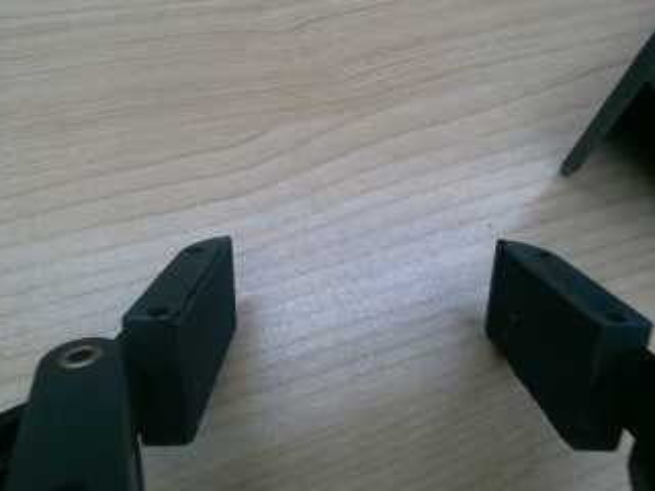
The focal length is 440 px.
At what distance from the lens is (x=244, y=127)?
0.139m

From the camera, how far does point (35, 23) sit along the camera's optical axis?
0.162m

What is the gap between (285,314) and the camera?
108 millimetres

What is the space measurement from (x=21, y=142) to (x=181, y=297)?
4.04 inches

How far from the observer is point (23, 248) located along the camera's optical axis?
11.5 cm

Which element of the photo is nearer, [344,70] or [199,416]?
[199,416]

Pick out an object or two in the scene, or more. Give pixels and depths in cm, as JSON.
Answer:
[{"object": "tabletop", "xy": [295, 123], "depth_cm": 14.0}]

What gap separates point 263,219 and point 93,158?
57 mm

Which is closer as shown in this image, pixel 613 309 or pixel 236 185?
pixel 613 309

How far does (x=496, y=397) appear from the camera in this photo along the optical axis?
0.329 ft

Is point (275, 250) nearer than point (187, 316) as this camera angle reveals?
No

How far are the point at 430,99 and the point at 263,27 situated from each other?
0.226ft

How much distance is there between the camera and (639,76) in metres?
0.098

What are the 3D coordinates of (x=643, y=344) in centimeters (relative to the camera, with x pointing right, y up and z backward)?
(4.2, -1.3, -6.0)

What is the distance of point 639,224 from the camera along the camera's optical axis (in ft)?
0.412

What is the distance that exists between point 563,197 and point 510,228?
2.1 cm

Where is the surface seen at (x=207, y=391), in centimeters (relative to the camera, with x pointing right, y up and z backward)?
(-2.1, -2.6, -7.7)

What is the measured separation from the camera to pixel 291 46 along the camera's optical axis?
0.159 metres
